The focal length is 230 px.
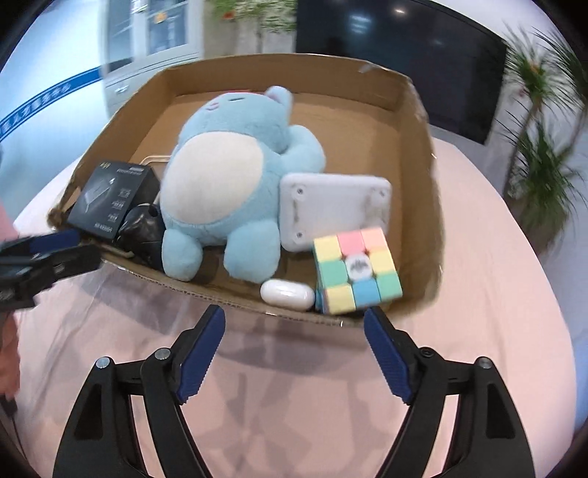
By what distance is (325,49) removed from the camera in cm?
74.5

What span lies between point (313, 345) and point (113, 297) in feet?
0.77

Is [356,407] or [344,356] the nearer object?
[356,407]

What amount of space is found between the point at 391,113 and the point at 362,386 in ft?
1.27

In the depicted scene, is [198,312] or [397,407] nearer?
[397,407]

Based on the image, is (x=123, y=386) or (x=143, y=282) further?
(x=143, y=282)

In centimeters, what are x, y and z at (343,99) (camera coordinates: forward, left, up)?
(31.6, -8.5, 23.9)

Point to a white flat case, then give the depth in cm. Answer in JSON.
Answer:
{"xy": [334, 210], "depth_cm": 18.5}

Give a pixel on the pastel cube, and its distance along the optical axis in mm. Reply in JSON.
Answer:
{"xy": [355, 270], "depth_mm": 159}

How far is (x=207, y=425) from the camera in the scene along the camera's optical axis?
0.13 meters

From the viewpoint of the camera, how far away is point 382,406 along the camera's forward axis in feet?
0.49

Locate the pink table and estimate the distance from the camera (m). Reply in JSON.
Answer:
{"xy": [478, 228], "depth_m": 0.333}

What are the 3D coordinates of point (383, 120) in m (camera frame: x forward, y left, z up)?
(0.299, -0.145, 0.193)

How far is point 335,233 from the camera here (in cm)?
18.8

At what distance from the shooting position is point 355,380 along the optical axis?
0.554 feet

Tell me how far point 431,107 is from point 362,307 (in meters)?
1.18

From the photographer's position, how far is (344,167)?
265 mm

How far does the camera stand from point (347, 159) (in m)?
0.27

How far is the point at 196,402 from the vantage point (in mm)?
146

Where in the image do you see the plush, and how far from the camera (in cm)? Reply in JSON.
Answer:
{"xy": [228, 173], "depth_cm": 17.4}

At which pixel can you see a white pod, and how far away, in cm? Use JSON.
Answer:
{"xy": [287, 291], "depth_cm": 16.5}

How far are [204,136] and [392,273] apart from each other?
199 millimetres
